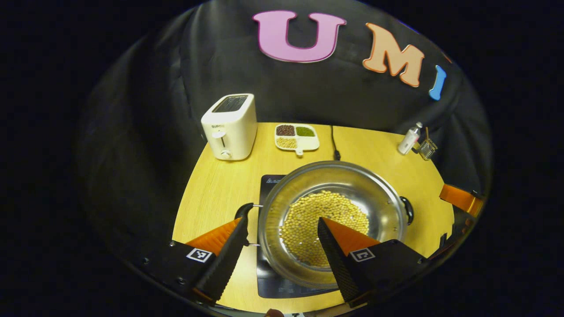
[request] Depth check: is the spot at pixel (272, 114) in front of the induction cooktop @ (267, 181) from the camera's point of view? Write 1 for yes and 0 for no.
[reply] 0
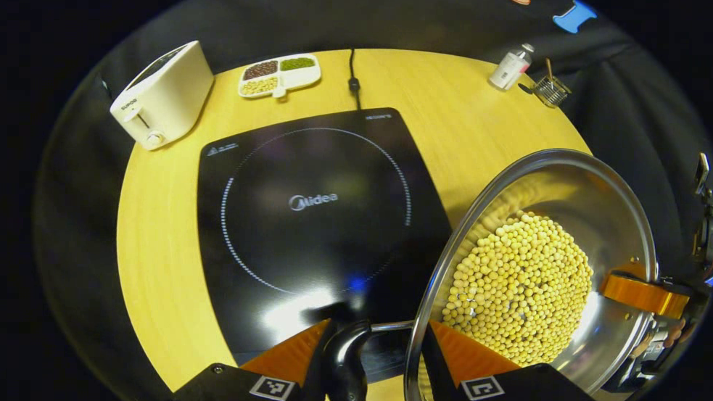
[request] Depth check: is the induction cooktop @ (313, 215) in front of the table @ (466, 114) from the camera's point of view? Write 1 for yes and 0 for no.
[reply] 1
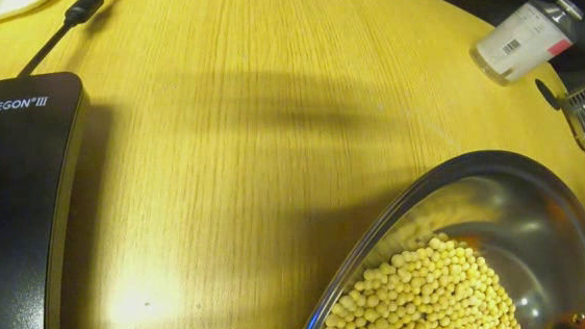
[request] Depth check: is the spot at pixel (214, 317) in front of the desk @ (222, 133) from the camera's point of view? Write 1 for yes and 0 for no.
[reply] 1
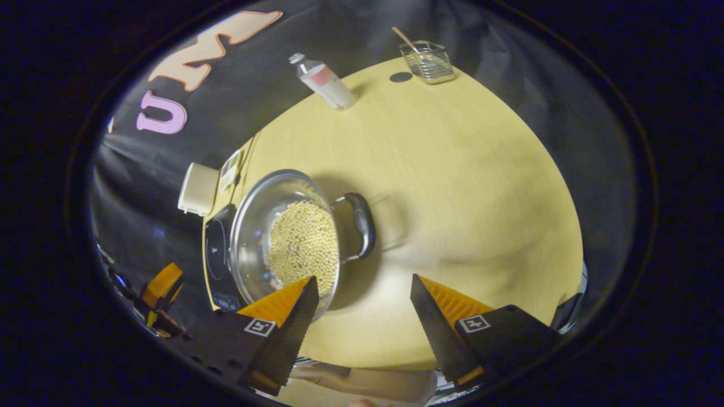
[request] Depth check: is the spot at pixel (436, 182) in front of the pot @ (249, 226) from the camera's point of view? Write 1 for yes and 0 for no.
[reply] 1
